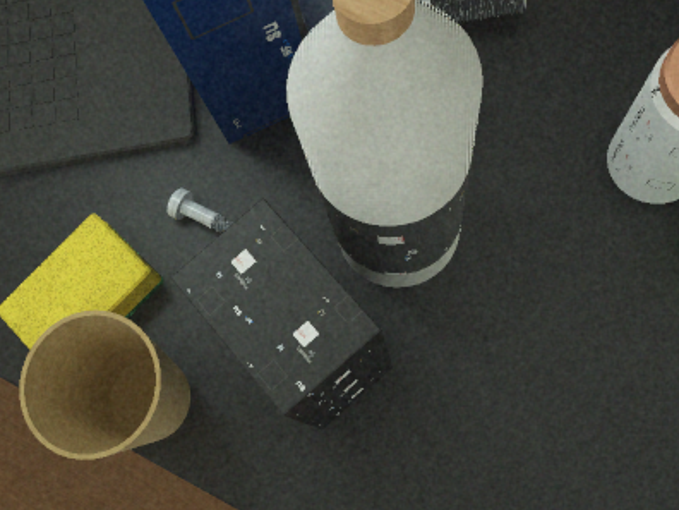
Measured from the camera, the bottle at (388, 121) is 340 mm away.
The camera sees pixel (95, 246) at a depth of 579 mm.
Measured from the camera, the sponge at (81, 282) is 573 mm away.
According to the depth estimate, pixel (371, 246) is 485 mm from the camera.
